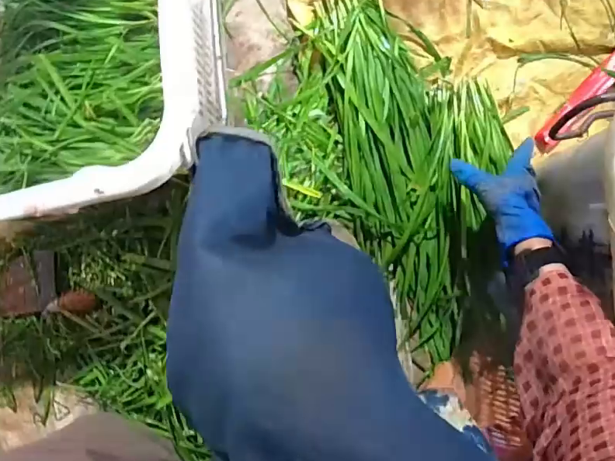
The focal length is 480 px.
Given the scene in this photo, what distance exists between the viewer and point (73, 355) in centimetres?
68.5

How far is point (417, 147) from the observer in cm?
62.3

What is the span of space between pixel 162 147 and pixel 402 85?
1.288 feet

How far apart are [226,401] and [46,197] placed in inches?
9.02

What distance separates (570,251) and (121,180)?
45.9cm

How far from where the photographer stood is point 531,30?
2.106ft

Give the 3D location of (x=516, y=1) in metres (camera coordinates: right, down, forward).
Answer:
(0.331, -0.365, 0.648)

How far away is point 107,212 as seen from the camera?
64.2 cm

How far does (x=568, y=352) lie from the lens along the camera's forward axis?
1.094ft

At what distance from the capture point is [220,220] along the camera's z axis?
329 millimetres

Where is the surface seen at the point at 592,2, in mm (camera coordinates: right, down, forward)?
(473, -377, 628)

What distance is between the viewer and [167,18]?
0.345m

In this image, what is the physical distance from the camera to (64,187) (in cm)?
35.7

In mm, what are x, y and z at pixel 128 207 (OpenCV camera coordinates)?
(-237, -24, 599)

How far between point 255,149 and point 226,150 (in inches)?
1.19

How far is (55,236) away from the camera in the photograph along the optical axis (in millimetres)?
676
